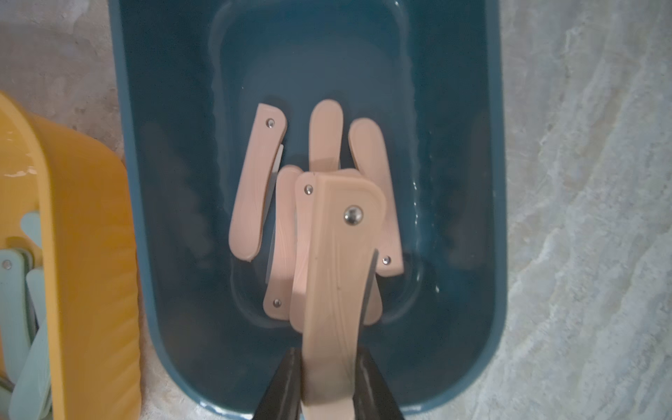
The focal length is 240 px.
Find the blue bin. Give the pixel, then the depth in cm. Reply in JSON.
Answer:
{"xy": [163, 145], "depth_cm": 12.4}

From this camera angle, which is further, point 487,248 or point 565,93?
point 565,93

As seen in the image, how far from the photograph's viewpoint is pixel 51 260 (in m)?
0.114

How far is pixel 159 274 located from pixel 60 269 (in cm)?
5.1

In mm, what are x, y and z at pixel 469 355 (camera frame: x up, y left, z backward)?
(-58, -67, -110)

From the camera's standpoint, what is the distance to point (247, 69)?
0.537 ft

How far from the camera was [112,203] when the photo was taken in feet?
0.500

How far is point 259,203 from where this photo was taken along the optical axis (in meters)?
0.158

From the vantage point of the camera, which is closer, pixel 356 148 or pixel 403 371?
pixel 403 371

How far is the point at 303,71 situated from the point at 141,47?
9.0 cm

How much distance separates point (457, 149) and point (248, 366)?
0.160 meters

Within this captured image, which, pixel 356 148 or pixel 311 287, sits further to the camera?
pixel 356 148

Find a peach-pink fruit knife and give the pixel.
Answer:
(338,255)

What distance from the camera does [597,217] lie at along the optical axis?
164mm

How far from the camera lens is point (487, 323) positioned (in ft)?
0.350

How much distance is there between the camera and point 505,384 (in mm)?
175

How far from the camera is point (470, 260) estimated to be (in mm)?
120

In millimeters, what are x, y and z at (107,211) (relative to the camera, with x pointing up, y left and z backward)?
(6, 138, -148)

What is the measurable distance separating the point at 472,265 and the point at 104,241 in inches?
8.37
